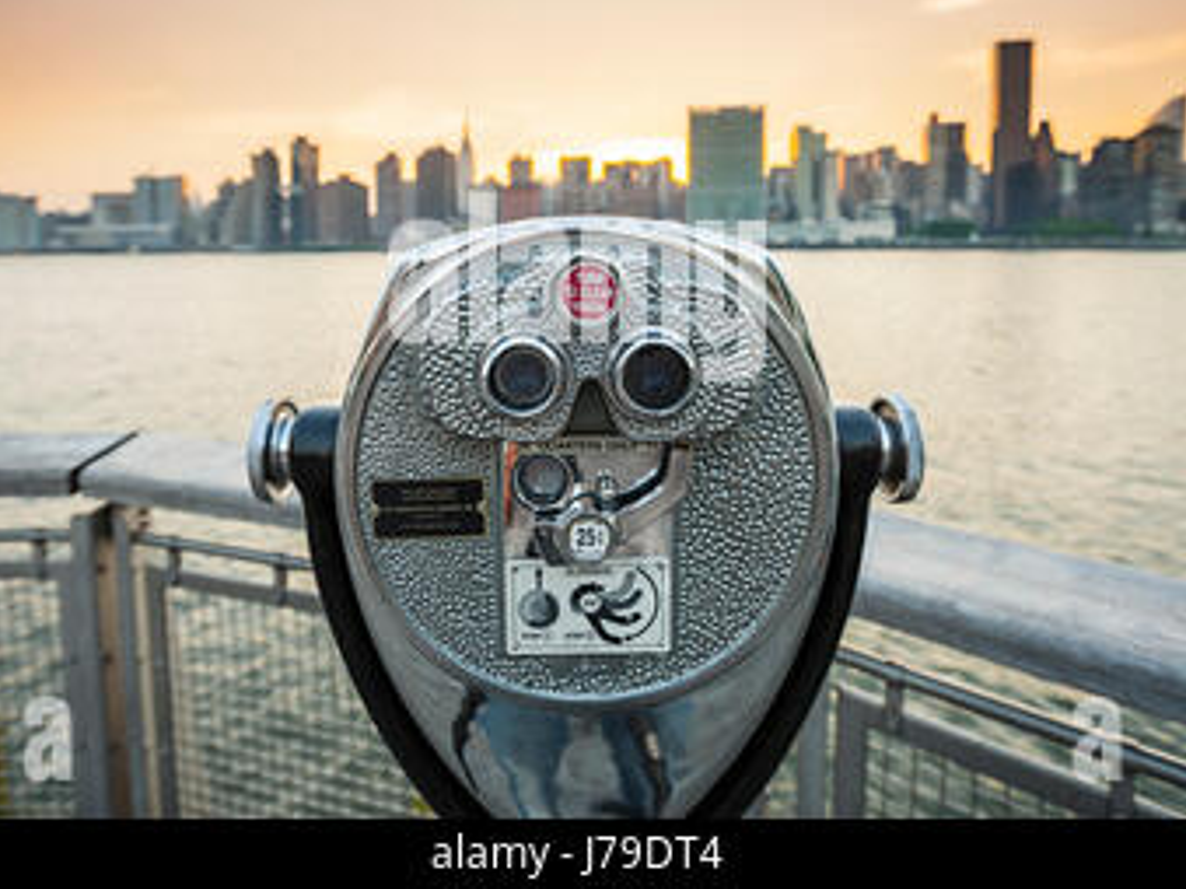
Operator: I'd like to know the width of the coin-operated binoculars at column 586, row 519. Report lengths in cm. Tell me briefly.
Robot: Around 51 centimeters across.
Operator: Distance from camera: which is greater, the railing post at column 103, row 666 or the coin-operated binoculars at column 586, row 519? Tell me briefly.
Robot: The railing post, I'd say.
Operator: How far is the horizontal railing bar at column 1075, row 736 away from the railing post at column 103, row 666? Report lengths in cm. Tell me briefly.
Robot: Roughly 133 centimeters.
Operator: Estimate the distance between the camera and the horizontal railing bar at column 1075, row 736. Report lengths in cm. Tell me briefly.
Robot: Estimated at 125 centimeters.
